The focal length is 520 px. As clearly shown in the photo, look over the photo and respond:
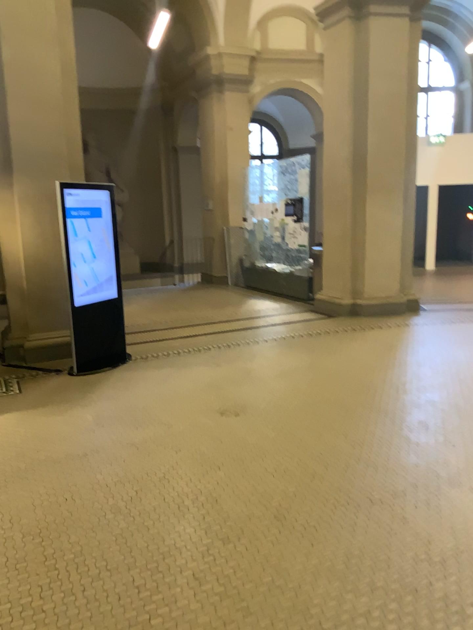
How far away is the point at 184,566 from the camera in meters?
2.25

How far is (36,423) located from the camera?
384 cm

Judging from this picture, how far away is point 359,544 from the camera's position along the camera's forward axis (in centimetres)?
236

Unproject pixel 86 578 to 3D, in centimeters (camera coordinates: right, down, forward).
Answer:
(-63, 113, 218)

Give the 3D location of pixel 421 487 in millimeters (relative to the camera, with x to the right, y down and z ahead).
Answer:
(1009, 975, 2830)

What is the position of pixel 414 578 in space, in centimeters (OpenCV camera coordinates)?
(73, 111, 213)

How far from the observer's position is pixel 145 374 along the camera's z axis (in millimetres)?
4957

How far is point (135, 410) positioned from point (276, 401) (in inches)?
43.5

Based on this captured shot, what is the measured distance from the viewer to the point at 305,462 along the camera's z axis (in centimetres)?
312

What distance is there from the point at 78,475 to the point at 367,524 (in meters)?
1.64

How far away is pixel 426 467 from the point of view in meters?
3.05

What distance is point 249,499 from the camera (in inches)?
108

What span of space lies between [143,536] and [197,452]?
2.88 ft

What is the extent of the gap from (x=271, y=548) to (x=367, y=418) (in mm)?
1658

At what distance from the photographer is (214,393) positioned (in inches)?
172

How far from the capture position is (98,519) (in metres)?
2.60
